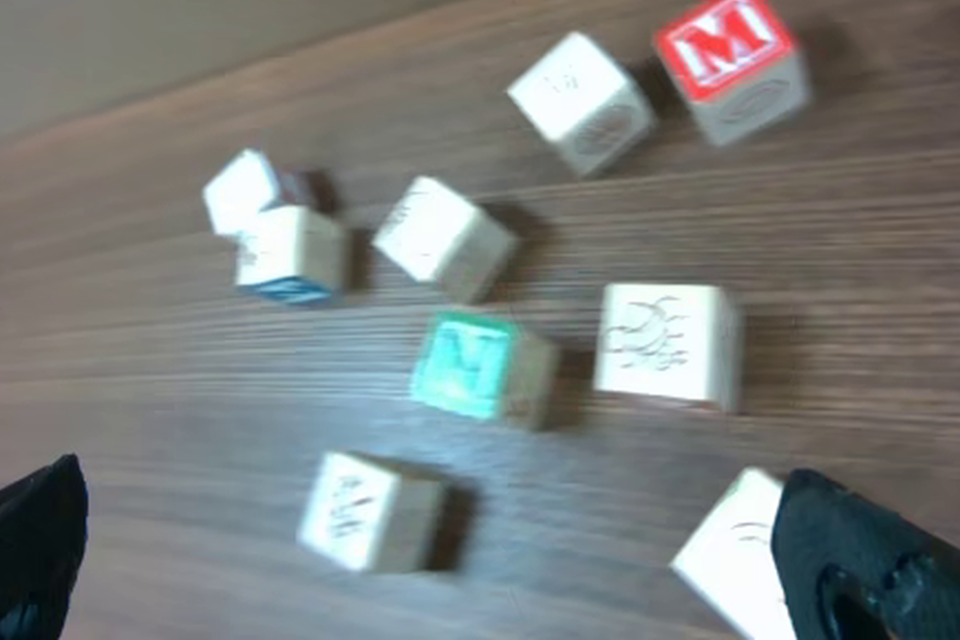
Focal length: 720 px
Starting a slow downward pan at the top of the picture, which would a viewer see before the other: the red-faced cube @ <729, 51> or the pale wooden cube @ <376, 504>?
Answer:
the red-faced cube
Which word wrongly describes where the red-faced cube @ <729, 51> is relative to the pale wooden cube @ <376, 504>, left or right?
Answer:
left
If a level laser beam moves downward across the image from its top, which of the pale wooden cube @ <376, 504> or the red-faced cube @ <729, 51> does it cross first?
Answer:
the red-faced cube
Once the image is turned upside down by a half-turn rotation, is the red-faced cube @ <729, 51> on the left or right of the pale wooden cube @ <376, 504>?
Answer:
left
